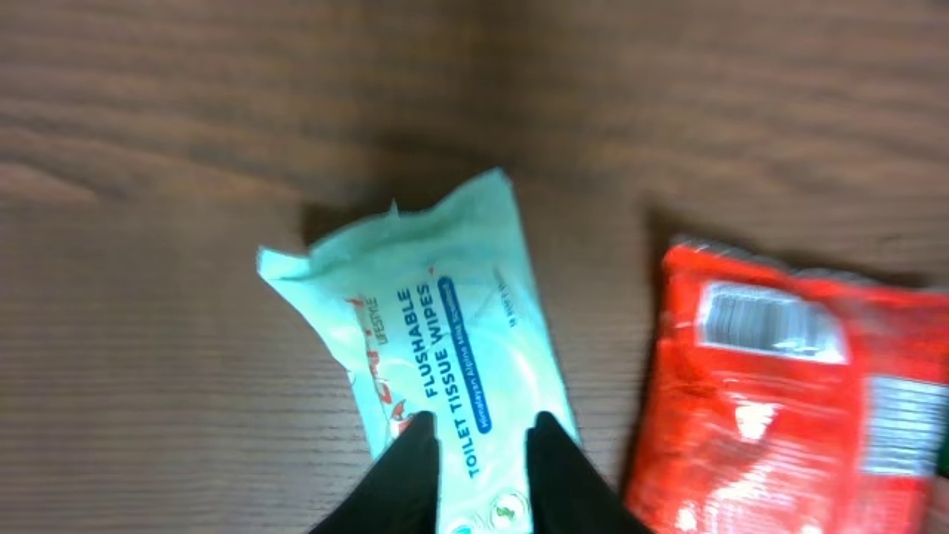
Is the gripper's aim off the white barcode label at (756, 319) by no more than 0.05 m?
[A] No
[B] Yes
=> A
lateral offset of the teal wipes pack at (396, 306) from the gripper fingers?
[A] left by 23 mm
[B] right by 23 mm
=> A
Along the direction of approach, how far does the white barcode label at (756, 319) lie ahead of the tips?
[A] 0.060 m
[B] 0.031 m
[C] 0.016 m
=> A
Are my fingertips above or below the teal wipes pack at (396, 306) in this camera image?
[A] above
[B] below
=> B
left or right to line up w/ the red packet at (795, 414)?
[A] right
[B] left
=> A
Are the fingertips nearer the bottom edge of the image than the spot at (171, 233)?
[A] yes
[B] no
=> A
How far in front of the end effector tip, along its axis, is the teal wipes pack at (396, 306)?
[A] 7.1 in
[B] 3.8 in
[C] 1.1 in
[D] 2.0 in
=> D
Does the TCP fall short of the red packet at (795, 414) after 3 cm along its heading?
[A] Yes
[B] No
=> A
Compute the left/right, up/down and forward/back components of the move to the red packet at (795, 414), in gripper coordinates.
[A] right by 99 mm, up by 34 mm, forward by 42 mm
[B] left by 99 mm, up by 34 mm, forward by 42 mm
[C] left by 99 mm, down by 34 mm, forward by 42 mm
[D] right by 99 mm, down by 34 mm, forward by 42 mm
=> D
